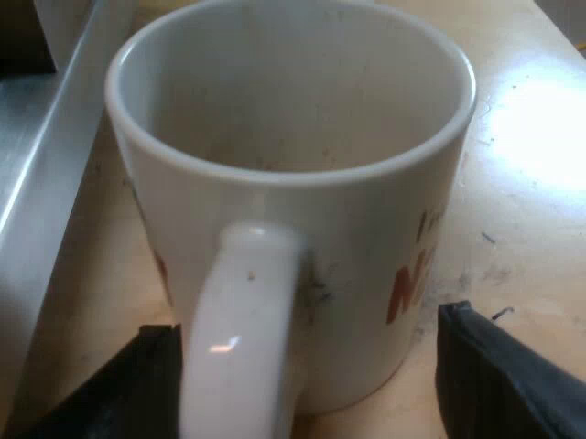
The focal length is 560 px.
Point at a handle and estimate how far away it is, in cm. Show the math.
Pixel: (243, 338)
Endpoints: (190, 328), (288, 336)
Size in pixels = sqrt((288 - 190)^2 + (336 - 328)^2) = 98 px
Physical size ≈ 1.7 cm
Distance = focal length * physical size / size in pixels = 560 * 1.7 / 98 = 9.7 cm
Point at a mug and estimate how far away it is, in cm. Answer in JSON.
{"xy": [366, 238], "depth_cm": 11.5}
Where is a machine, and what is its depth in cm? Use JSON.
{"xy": [46, 183], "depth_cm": 17.9}
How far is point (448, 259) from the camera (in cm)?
21.8
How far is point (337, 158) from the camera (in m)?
0.19
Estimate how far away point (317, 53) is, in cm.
16.4
